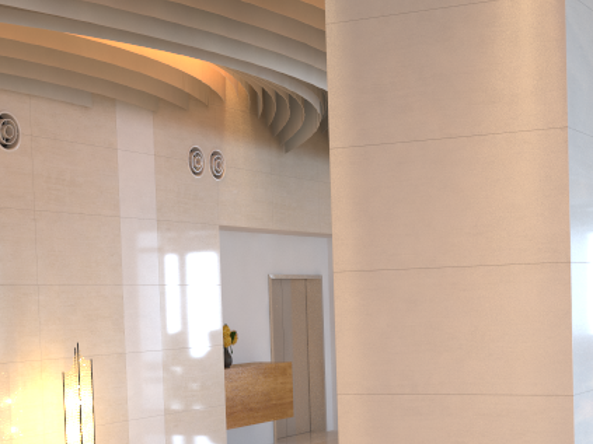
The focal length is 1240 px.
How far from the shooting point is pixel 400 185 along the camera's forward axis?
20.4ft

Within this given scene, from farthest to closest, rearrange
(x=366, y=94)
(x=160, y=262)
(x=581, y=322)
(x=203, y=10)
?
1. (x=160, y=262)
2. (x=203, y=10)
3. (x=366, y=94)
4. (x=581, y=322)

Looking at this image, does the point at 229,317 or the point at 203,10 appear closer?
the point at 203,10

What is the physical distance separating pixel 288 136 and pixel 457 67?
824 cm

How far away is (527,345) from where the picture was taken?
5.84 meters

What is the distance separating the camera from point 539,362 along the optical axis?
581 cm

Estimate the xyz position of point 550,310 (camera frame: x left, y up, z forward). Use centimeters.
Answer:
(-119, -41, 579)

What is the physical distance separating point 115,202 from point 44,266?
123 centimetres

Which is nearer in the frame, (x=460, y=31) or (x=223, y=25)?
(x=460, y=31)

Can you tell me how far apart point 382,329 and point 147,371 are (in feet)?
21.0

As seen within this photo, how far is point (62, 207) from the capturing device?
37.2 feet

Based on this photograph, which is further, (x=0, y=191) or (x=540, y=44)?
(x=0, y=191)

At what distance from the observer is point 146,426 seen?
1217 cm

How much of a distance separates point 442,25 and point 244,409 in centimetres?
833

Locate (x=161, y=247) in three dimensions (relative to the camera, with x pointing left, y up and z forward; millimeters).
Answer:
(1345, -263, 12621)

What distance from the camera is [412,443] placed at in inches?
240

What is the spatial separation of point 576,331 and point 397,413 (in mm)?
998

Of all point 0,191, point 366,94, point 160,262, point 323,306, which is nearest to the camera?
point 366,94

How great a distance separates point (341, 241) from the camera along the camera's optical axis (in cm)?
635

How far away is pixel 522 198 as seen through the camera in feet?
19.3

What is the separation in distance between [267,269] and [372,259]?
30.2 ft

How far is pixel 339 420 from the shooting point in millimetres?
6306

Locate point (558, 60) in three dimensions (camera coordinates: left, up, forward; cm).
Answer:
(-122, 74, 584)
